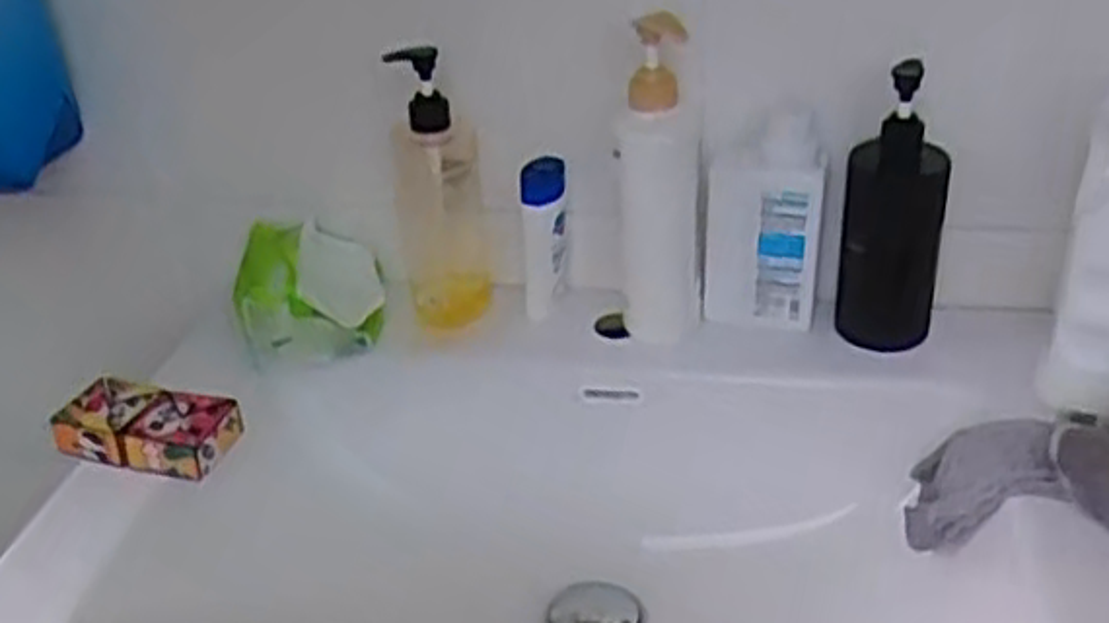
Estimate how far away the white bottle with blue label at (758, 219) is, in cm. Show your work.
Opposite edges: (778, 110), (759, 326)
Physical span ≈ 16.0 cm
Span in pixels = √((778 − 759)² + (326 − 110)²) = 217 px
Focal length ≈ 1180 px
Distance from the camera = focal length × physical span / span in pixels = 1180 × 16.0 / 217 = 87.0 cm
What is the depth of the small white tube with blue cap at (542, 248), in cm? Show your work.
Opposite edges: (542, 155), (542, 318)
Physical span ≈ 12.6 cm
Span in pixels = 318 − 155 = 163 px
Distance from the camera = focal length × physical span / span in pixels = 1180 × 12.6 / 163 = 91.2 cm
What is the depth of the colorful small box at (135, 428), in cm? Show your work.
Opposite edges: (54, 412), (234, 444)
Physical span ≈ 12.6 cm
Span in pixels = √((234 − 54)² + (444 − 412)²) = 183 px
Distance from the camera = focal length × physical span / span in pixels = 1180 × 12.6 / 183 = 81.2 cm
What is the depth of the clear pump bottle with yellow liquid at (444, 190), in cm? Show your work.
Opposite edges: (421, 46), (455, 330)
Physical span ≈ 21.8 cm
Span in pixels = √((455 − 421)² + (330 − 46)²) = 286 px
Distance from the camera = focal length × physical span / span in pixels = 1180 × 21.8 / 286 = 89.9 cm
